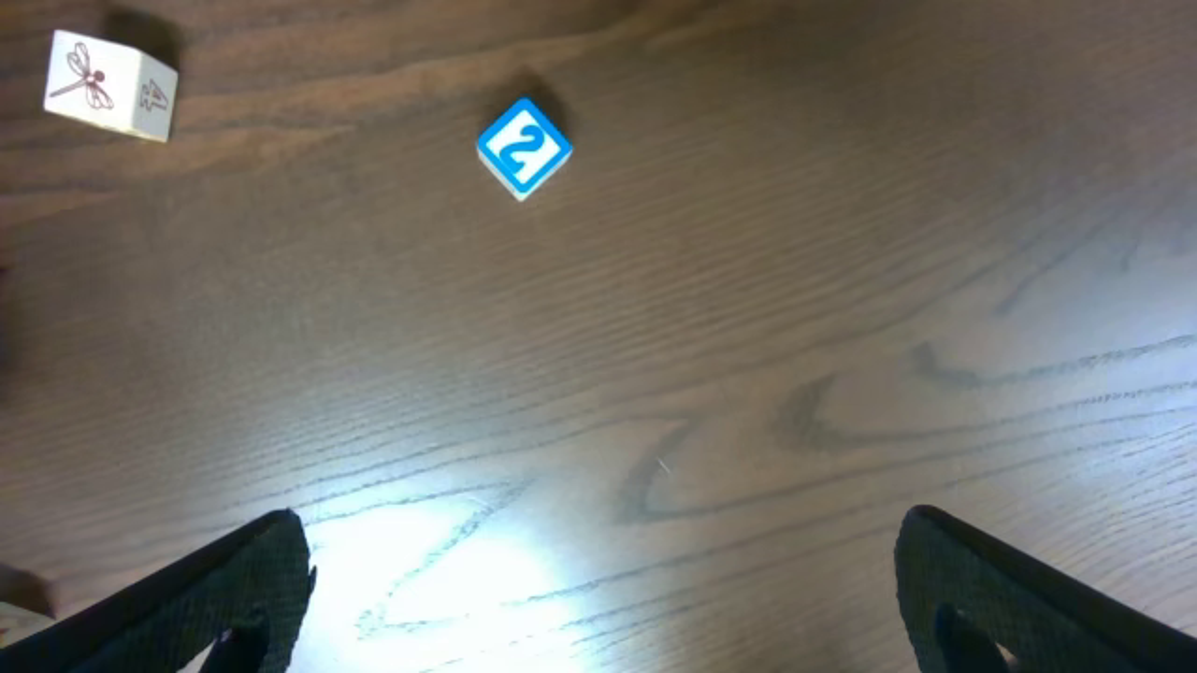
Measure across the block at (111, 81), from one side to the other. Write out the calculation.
Physical size ≈ 3.1 cm
Edge pixels: (101, 125), (121, 46)
Apparent size = √((121 - 101)² + (125 - 46)²) = 81 px
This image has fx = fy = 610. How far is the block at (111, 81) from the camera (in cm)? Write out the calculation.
Depth = focal length × physical size / apparent size = 610 × 3.1 / 81 = 23.3 cm
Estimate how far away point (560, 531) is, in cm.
30.4
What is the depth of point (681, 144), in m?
0.290
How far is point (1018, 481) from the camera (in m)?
0.335
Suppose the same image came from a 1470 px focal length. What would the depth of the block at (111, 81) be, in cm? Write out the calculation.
Depth = focal length × physical size / apparent size = 1470 × 3.1 / 81 = 56.3 cm
